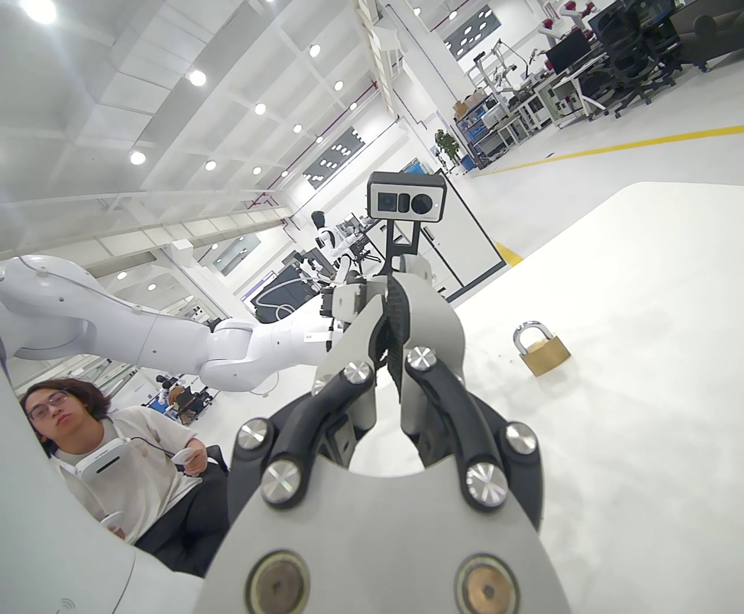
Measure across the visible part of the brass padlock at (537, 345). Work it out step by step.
Physical size ~ 4.2 cm
Opposite edges: (521, 358), (552, 335)
Size in pixels = sqrt((552 - 521)**2 + (358 - 335)**2) = 39 px
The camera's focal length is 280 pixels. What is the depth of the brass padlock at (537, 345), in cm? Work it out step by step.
Depth = focal length * physical size / size in pixels = 280 * 4.2 / 39 = 30.2 cm
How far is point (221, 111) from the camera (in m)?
3.825
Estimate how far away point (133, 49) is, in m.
2.302
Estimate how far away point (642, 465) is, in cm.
18.2
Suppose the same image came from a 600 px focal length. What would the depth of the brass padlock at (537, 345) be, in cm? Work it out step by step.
Depth = focal length * physical size / size in pixels = 600 * 4.2 / 39 = 64.6 cm
